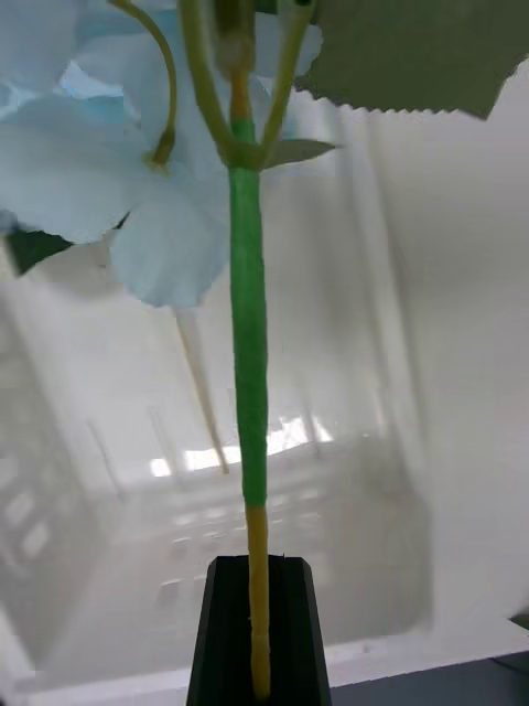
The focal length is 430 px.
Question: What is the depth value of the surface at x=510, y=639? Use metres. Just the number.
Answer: 0.389

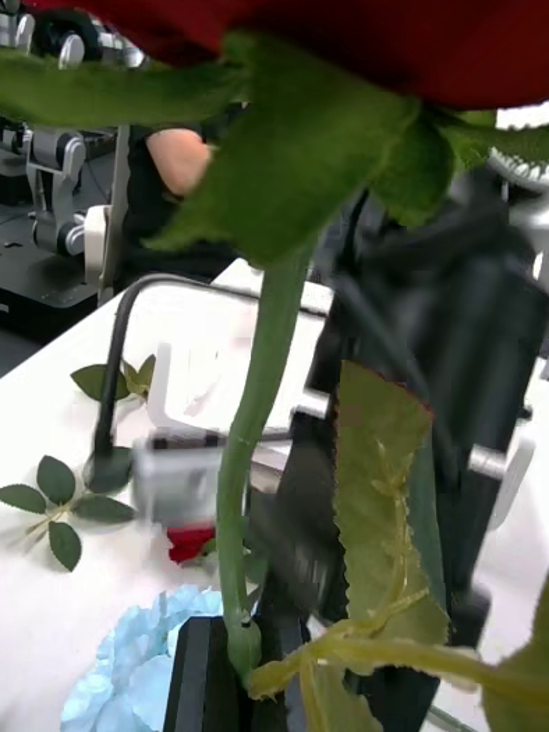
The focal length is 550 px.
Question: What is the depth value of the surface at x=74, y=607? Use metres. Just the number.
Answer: 0.404

